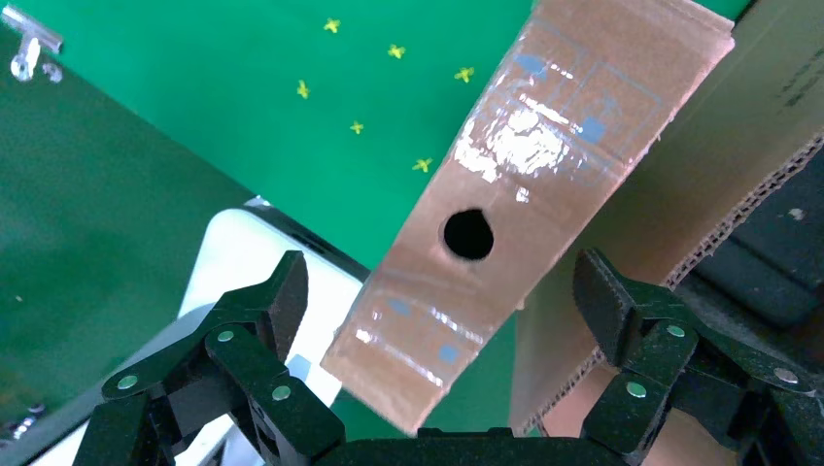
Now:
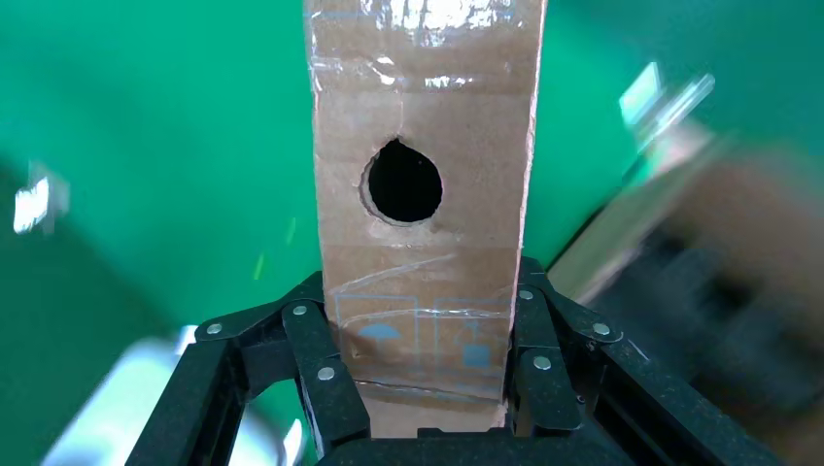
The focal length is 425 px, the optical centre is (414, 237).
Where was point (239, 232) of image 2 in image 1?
[287, 24]
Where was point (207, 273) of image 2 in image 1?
[256, 91]
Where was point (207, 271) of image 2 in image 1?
[256, 88]
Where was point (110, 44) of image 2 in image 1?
out of view
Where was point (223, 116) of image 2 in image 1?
out of view
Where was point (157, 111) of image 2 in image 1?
out of view
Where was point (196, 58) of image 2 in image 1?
out of view
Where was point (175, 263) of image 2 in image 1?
[214, 81]
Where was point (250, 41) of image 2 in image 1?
out of view
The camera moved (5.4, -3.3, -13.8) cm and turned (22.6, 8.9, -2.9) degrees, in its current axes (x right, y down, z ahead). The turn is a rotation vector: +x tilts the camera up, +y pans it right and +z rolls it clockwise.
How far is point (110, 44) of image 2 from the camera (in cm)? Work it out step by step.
Same point in image 1: out of view, so can't triangulate
Depth by eye ~ 51.4 cm
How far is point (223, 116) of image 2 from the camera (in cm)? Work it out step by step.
Same point in image 1: out of view, so can't triangulate
Depth by eye ~ 50.0 cm
